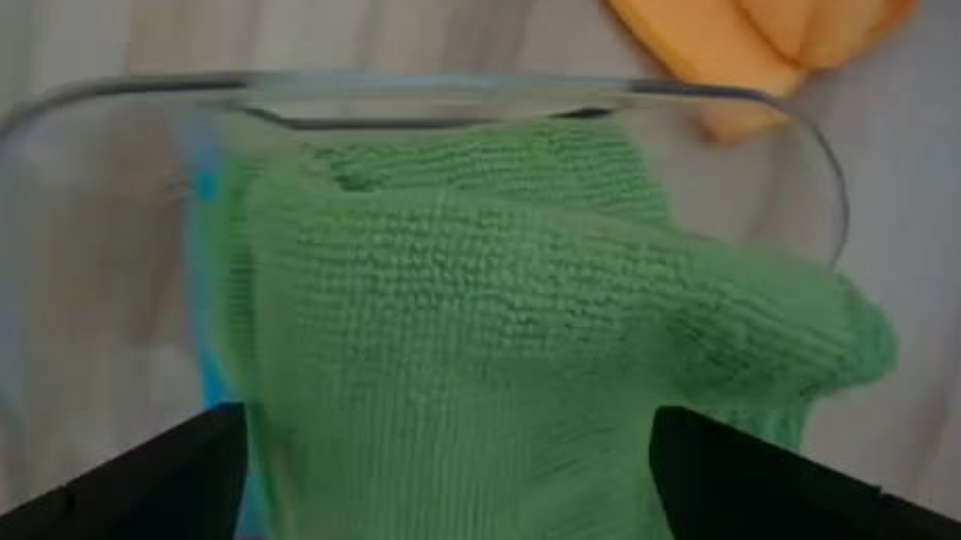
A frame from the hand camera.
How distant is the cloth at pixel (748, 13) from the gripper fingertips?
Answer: 0.193 m
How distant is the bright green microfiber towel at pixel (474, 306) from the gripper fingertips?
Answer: 0.028 m
